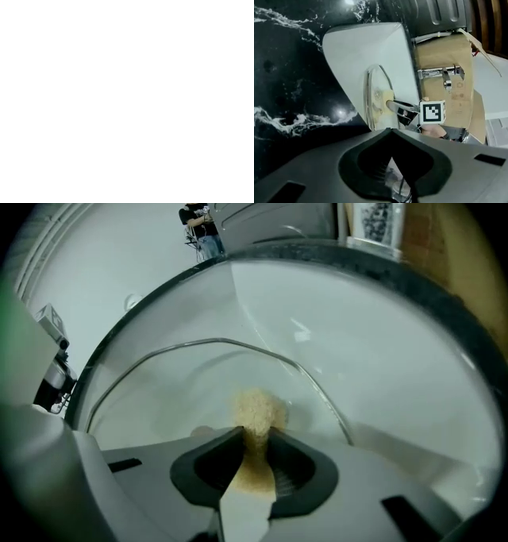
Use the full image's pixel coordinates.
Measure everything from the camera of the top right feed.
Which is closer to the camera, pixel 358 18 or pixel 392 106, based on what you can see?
pixel 358 18

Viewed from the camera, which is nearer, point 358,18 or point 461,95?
point 358,18

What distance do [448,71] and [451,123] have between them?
1.262ft

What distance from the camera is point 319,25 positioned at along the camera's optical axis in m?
0.045

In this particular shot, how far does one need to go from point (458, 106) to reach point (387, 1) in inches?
22.06

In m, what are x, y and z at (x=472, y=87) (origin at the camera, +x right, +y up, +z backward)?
(0.420, 0.047, -0.327)

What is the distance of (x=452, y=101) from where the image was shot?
429 mm

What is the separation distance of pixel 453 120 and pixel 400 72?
0.459 m

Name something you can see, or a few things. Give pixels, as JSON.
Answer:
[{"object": "lid", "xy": [372, 97]}]

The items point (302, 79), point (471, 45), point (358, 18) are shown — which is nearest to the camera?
point (302, 79)

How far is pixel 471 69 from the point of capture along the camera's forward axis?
0.287m

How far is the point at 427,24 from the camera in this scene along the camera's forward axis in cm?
34.8

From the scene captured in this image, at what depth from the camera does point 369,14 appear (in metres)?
0.084

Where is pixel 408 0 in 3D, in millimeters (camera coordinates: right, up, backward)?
(125, 479, -283)

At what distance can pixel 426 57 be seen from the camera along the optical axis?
15.18 inches

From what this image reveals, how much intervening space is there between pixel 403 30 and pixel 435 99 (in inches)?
15.91

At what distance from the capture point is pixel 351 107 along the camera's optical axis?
7.6cm

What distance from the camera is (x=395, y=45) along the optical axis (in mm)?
304
